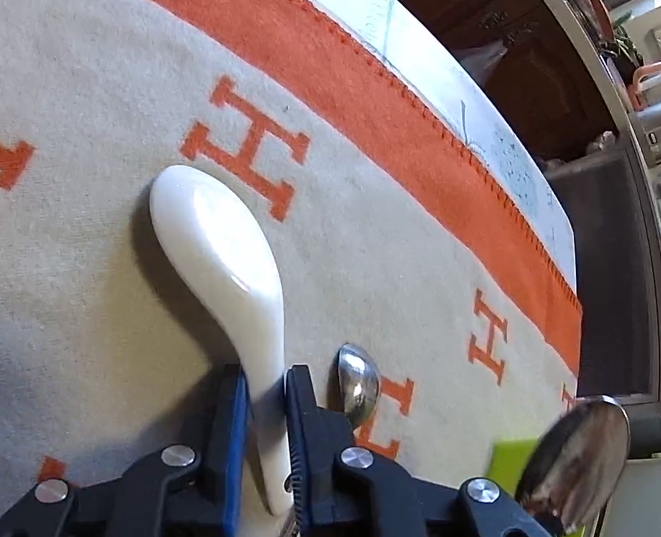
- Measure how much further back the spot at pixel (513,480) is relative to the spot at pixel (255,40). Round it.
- About 0.03 m.
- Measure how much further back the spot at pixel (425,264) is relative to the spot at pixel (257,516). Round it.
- About 0.08 m.
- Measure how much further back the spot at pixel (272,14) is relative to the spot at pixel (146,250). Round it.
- About 0.06 m.
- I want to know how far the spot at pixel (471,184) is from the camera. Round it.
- 0.25 m, roughly.
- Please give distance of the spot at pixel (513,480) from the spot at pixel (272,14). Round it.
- They're about 0.27 m apart.
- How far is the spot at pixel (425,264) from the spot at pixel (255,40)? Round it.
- Estimated: 0.13 m.
